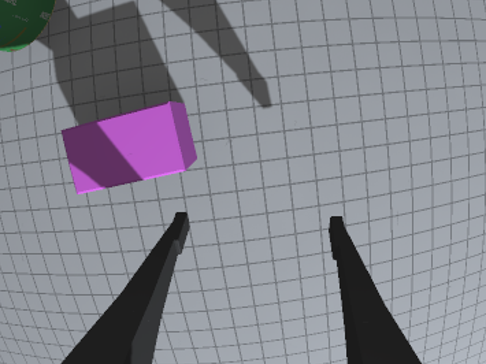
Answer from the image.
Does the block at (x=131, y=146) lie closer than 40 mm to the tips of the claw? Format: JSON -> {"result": false}
